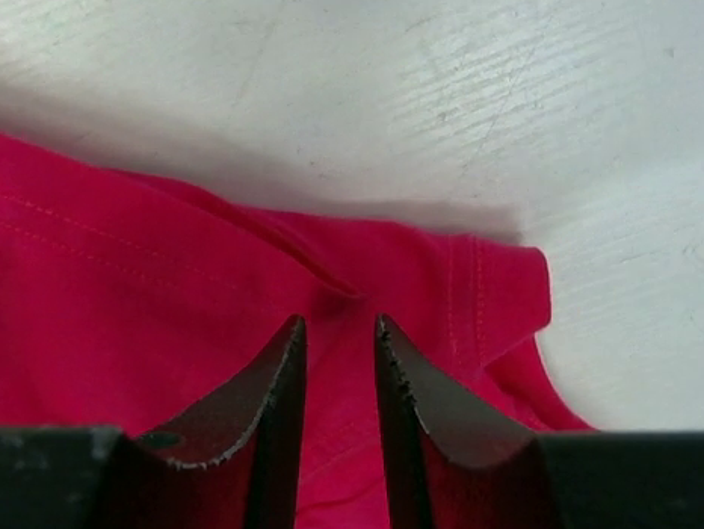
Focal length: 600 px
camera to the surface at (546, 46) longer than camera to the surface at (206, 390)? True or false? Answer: false
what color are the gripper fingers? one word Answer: Black
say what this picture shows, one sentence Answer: A two-fingered gripper is held over a crumpled pinkish-red garment lying on a pale surface.
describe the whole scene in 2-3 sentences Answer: A bright pinkish-red piece of clothing with stitched hems lies folded and rumpled across the left and lower part of the view. The surface under it is whitish with faint scuffs and is otherwise empty. Two dark gripper fingers reach in from the bottom edge, over the fabric.
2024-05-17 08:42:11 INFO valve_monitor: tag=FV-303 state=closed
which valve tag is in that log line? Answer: FV-303
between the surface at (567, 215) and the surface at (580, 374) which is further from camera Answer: the surface at (580, 374)
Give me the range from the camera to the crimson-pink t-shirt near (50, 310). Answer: 17.1cm
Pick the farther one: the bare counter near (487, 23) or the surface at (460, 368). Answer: the surface at (460, 368)
